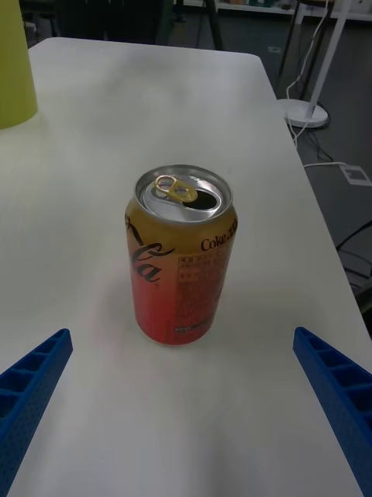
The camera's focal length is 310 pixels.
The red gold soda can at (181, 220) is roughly 59 millimetres across.
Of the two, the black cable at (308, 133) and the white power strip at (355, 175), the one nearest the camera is the white power strip.
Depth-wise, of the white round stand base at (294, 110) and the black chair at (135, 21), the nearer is the black chair.
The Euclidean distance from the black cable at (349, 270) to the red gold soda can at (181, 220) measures 1447 millimetres.
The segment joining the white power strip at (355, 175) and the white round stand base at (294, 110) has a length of 849 millimetres.
